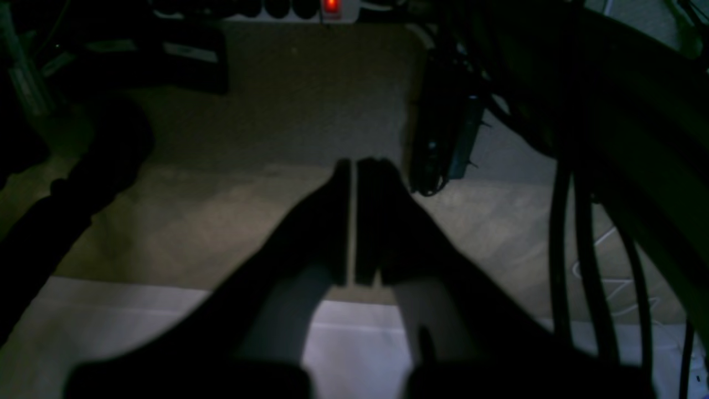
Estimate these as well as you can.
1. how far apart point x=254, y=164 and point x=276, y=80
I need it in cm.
That's roughly 21.5 cm.
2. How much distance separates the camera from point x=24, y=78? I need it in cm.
Close to 59.7 cm.
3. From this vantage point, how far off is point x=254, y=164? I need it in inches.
Roughly 28.8 in from the viewpoint.
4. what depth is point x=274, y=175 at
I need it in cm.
74.6 cm.
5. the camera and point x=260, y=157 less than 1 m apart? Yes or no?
yes
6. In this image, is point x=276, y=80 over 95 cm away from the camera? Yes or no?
no
